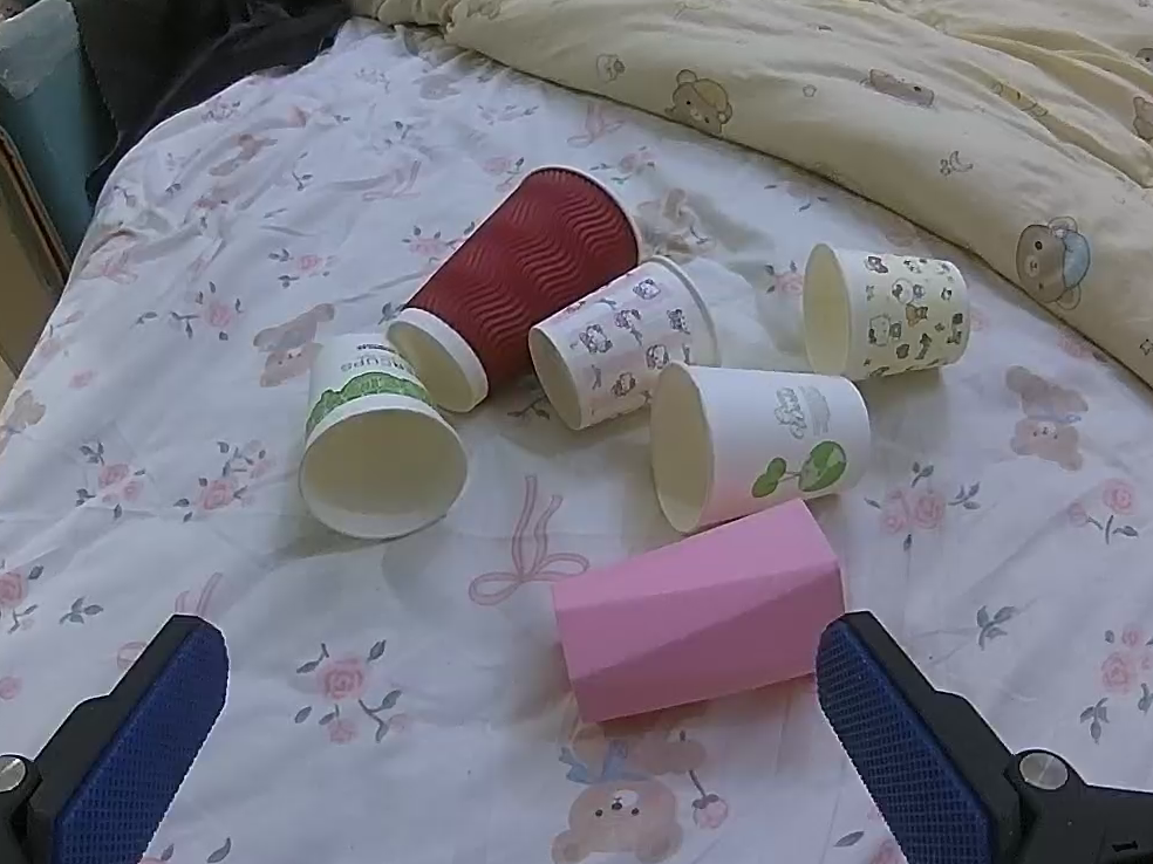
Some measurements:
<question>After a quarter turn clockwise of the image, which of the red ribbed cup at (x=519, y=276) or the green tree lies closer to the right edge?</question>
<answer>the red ribbed cup</answer>
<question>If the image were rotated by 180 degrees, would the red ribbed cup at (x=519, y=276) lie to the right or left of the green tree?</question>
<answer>right</answer>
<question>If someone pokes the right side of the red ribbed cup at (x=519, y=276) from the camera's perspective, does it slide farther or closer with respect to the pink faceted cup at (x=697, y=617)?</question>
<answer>farther</answer>
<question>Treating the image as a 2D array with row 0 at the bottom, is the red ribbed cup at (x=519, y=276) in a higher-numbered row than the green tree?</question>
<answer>yes</answer>
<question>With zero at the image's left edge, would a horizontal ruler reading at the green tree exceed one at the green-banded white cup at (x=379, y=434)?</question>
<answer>yes</answer>
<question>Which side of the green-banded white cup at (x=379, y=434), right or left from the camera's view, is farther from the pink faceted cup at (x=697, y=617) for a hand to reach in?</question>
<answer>left</answer>
